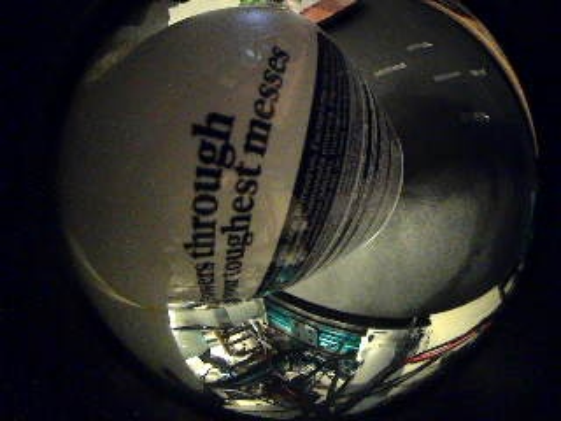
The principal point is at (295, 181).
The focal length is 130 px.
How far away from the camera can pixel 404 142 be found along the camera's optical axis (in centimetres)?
11.7

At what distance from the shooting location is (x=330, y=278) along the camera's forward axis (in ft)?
0.483

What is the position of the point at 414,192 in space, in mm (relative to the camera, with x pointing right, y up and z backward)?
(120, -15, -106)

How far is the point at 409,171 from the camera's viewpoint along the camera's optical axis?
112 mm

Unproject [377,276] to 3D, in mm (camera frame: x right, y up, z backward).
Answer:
(91, -113, -112)

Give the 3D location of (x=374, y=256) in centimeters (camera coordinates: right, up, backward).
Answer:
(8.6, -8.9, -12.0)

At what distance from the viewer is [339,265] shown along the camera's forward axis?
144 millimetres

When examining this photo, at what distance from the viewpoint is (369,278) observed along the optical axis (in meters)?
0.117

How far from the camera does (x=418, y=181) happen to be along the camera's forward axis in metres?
0.104

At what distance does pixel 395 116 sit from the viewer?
0.409 ft

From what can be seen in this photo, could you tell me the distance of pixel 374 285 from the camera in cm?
11.1

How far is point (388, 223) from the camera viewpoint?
0.389 ft
